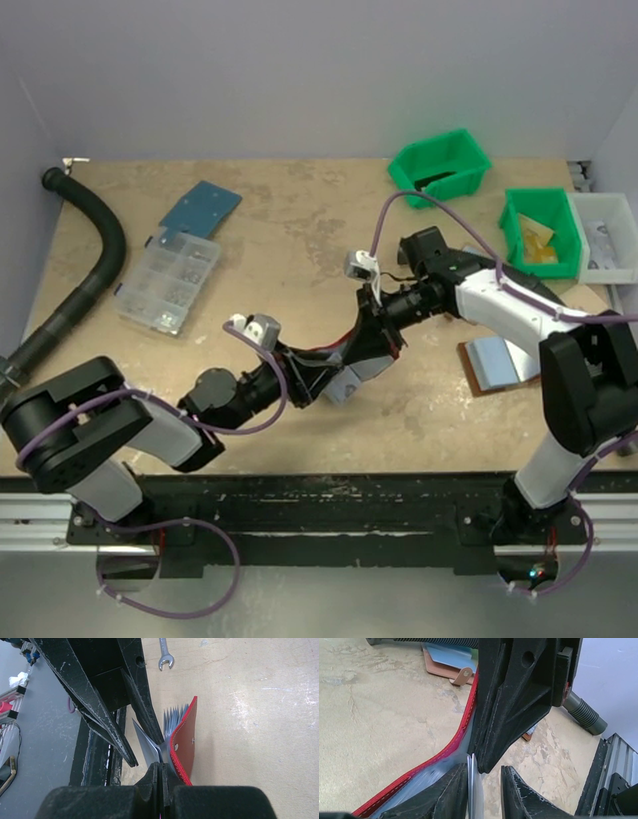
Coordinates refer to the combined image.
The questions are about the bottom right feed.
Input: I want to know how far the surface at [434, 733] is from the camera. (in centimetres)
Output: 32.2
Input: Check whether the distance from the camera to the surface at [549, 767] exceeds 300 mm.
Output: Yes.
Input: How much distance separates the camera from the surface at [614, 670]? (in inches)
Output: 22.8
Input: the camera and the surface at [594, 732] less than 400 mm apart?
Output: No.
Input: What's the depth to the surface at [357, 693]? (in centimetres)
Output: 30.3
